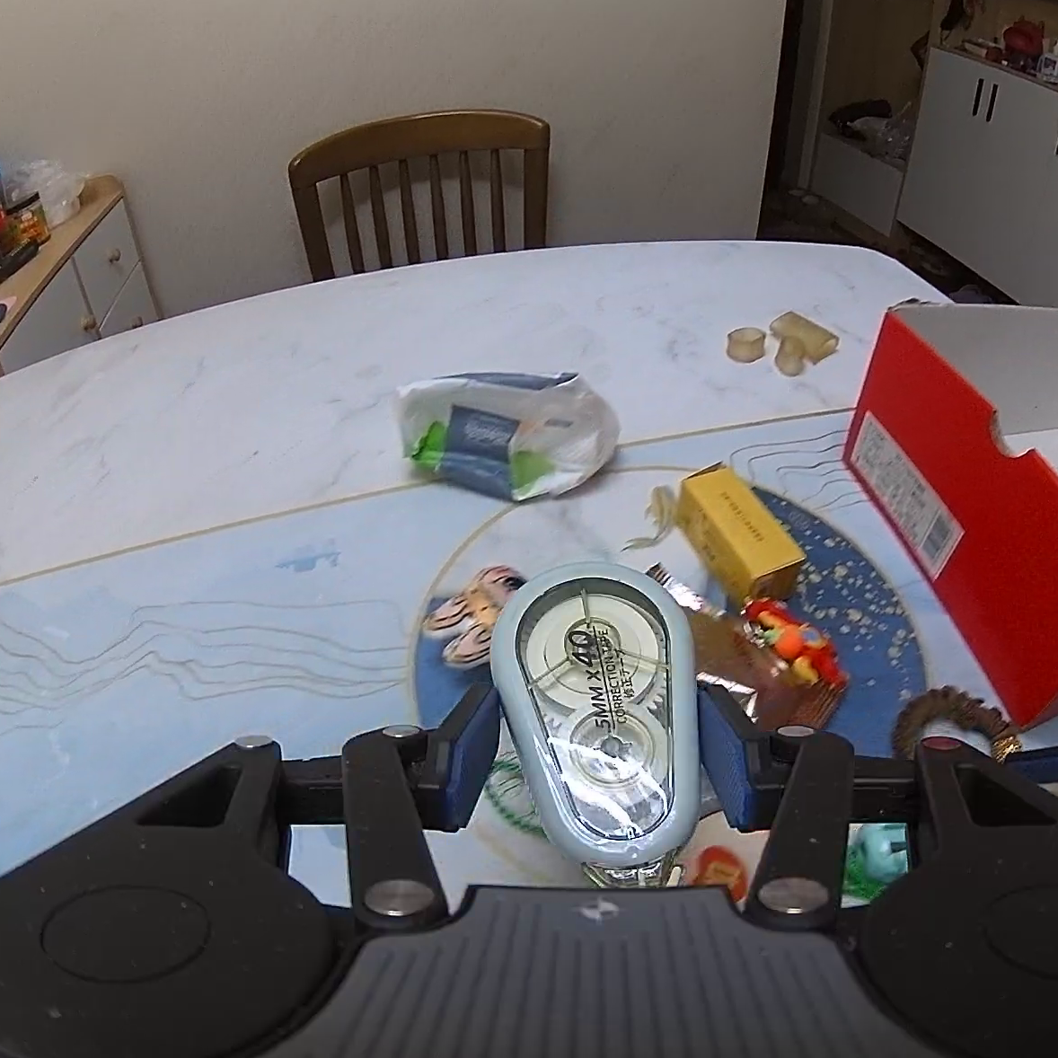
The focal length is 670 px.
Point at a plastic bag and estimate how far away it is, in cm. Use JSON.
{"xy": [506, 436], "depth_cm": 35.1}
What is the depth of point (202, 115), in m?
0.840
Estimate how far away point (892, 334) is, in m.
0.328
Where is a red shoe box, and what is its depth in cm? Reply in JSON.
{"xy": [1055, 489], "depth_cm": 23.8}
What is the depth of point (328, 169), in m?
0.934
